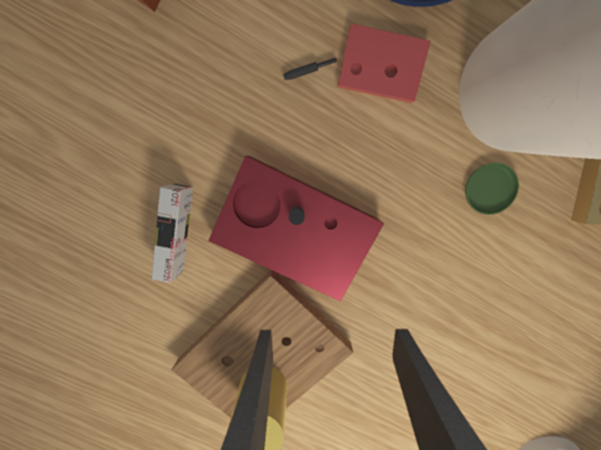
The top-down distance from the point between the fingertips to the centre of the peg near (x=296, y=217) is 0.022 meters.
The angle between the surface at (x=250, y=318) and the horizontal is 0 deg.
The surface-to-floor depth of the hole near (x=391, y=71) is 0.006 meters.
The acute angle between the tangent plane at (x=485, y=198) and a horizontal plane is 0 deg.
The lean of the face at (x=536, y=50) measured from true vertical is 2 deg.
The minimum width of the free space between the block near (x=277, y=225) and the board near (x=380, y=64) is 0.092 meters.
